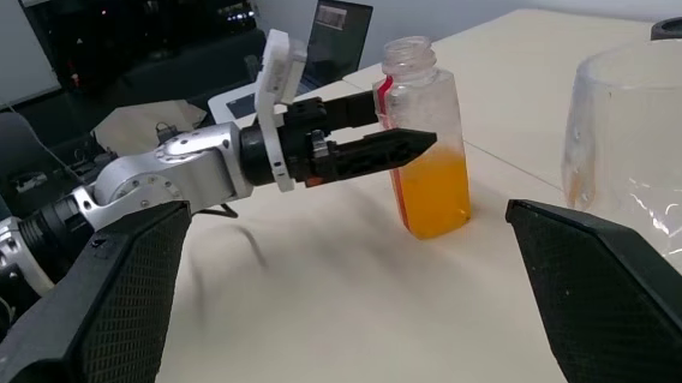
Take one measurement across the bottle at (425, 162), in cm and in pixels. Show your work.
Physical span ≈ 15.5 cm
Opposite edges: (407, 39), (437, 235)
Span in the image = √((437 − 407)² + (235 − 39)²) = 198 px
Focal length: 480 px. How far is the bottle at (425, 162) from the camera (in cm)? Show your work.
Depth = focal length × physical span ÷ span in the image = 480 × 15.5 ÷ 198 = 37.6 cm
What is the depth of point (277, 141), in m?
0.33
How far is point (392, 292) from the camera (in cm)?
34.6
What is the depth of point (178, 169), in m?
0.33
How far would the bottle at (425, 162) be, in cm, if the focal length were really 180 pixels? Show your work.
Depth = focal length × physical span ÷ span in the image = 180 × 15.5 ÷ 198 = 14.1 cm
